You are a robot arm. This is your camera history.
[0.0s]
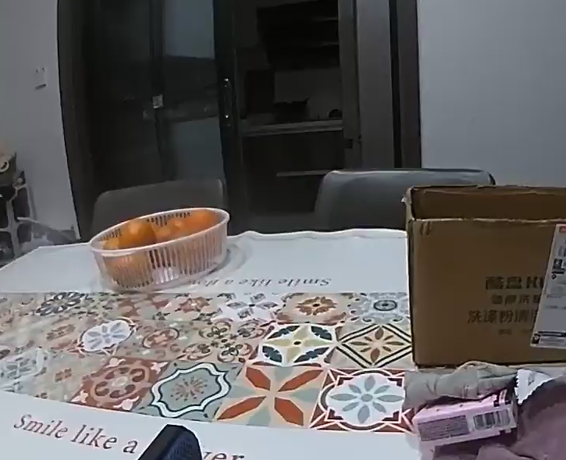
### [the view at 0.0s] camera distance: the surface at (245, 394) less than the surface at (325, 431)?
No

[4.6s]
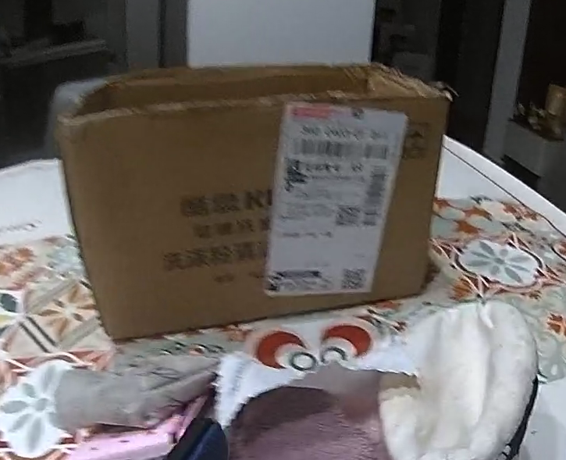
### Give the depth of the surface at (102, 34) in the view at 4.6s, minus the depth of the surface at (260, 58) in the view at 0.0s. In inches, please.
-25.5

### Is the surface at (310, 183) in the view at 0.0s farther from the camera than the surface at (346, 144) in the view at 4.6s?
Yes

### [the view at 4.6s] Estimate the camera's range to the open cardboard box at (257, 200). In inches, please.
11.2

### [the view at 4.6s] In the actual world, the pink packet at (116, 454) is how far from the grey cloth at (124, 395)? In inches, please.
1.0

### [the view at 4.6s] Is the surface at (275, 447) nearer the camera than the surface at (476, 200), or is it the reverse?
surface at (275, 447)

